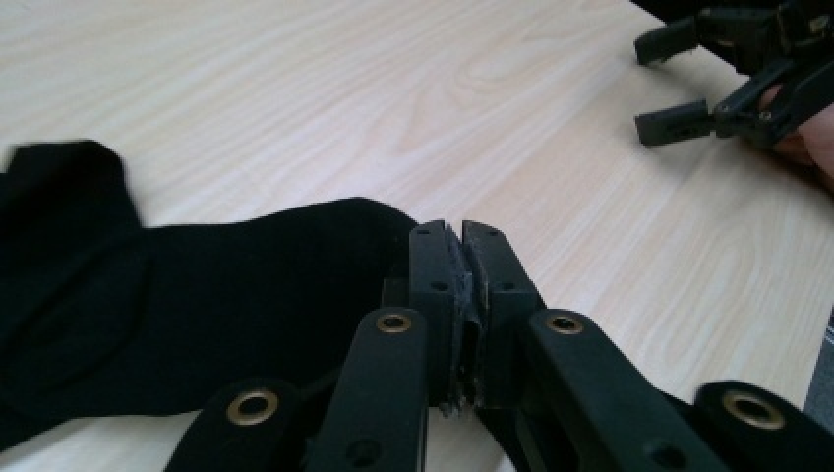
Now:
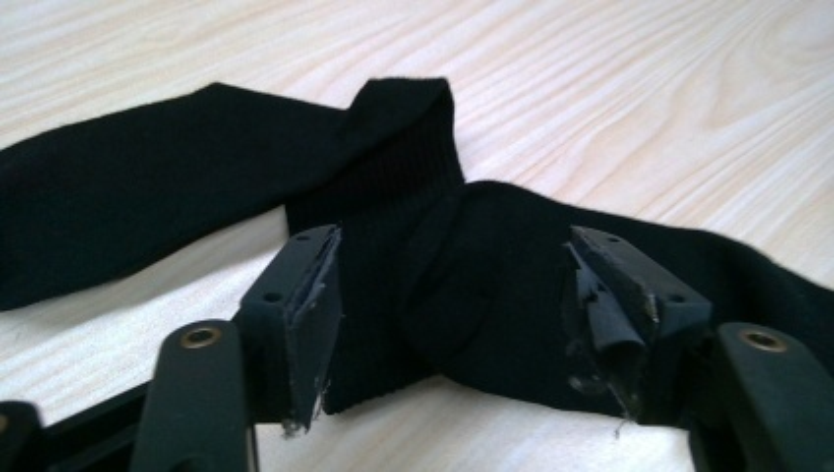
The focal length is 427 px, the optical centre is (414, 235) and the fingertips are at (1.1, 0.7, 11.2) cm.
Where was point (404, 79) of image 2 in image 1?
[50, 144]
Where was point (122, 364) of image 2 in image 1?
out of view
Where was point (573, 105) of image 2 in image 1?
[272, 145]
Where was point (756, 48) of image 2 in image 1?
[449, 83]
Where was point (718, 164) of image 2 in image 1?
[401, 183]
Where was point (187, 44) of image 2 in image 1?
out of view
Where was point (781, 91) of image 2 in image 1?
[467, 116]
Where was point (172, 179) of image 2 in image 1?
out of view
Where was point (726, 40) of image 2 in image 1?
[424, 78]
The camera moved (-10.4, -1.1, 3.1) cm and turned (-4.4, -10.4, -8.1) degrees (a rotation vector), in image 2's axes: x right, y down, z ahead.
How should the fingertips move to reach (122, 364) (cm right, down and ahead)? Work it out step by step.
Match in image 1: out of view, so can't triangulate
Estimated depth ≈ 13.7 cm
Right of the camera = (x - centre x) * depth / focal length = (122 - 414) * 13.7 / 427 = -9.4 cm
Down from the camera = (y - centre y) * depth / focal length = (364 - 235) * 13.7 / 427 = 4.1 cm
From the fingertips = (right, down, depth) - fingertips = (-9.4, 4.1, 13.7) - (1.1, 0.7, 11.2) = (-10.5, 3.4, 2.5) cm
Between the fingers? no
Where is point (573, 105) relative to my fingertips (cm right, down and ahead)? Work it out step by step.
Match in image 1: (272, 145)
Lens distortion: small
Corrected for the turn = (272, 145) rotated by (4.4, 10.4, 8.1) degrees = (368, 101)
Disparity in x = 368 - 573 = -205 px
Pixels from centre = 368 - 414 = -46 px
Depth = (focal length * move right - pixels from centre * move ahead) / disparity = (427 * (-10.4) - (-46) * 3.1) / (-205) = (-4440.8 - (-142.6)) / (-205) = -4298.2 / (-205) = 21.0 cm
Right of the camera = (x - centre x) * depth / focal length = (573 - 414) * 21.0 / 427 = 7.8 cm
Down from the camera = (y - centre y) * depth / focal length = (105 - 235) * 21.0 / 427 = -6.4 cm
From the fingertips = (right, down, depth) - fingertips = (7.8, -6.4, 21.0) - (1.1, 0.7, 11.2) = (6.7, -7.1, 9.8) cm
Between the fingers? no
